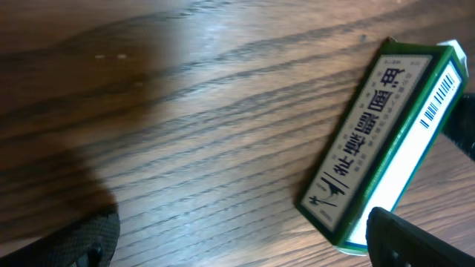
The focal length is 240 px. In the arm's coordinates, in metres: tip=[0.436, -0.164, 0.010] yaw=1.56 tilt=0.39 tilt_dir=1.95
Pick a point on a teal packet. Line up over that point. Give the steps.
Teal packet: pixel (413, 84)
Going straight down, the gripper lands at: (221, 194)
Gap right in the image ≈ 0.078 m
Gap up in the image ≈ 0.052 m
Image right, in the arm's axes = (cos(yaw), sin(yaw)) = (cos(1.56), sin(1.56)) = (0.011, 1.000)
Image up, in the arm's axes = (-sin(yaw), cos(yaw)) = (-1.000, 0.011)
Move = gap right × image right + gap up × image up = 0.078 × (0.011, 1.000) + 0.052 × (-1.000, 0.011) = (-0.051, 0.079) m
Target = tip + move = (0.436, -0.164) + (-0.051, 0.079) = (0.385, -0.085) m
Length of the move = √((-0.051)² + 0.079²) = 0.094 m
Lined up before the move (within 0.02 m)? 0.094 ≥ 0.02, so no
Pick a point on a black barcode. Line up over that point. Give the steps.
Black barcode: pixel (447, 82)
Going straight down, the gripper lands at: (221, 194)
Gap right in the image ≈ 0.091 m
Gap up in the image ≈ 0.052 m
Image right, in the arm's axes = (cos(yaw), sin(yaw)) = (cos(1.56), sin(1.56)) = (0.011, 1.000)
Image up, in the arm's axes = (-sin(yaw), cos(yaw)) = (-1.000, 0.011)
Move = gap right × image right + gap up × image up = 0.091 × (0.011, 1.000) + 0.052 × (-1.000, 0.011) = (-0.051, 0.092) m
Target = tip + move = (0.436, -0.164) + (-0.051, 0.092) = (0.385, -0.072) m
Length of the move = √((-0.051)² + 0.092²) = 0.105 m
Lined up before the move (within 0.02 m)? 0.105 ≥ 0.02, so no
